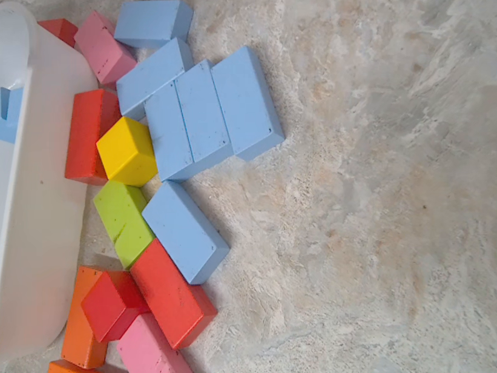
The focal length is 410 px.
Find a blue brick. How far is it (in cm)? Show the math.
Location: (154, 20)
Endpoints: (153, 0), (153, 48)
Size in the image = 48 − 0 = 48 px
Actual size ≈ 3.4 cm
Distance from the camera = focal length × actual size / size in the image = 410 × 3.4 / 48 = 29.0 cm
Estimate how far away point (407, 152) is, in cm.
21.4
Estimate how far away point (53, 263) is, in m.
0.289
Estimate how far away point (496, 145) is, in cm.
19.5
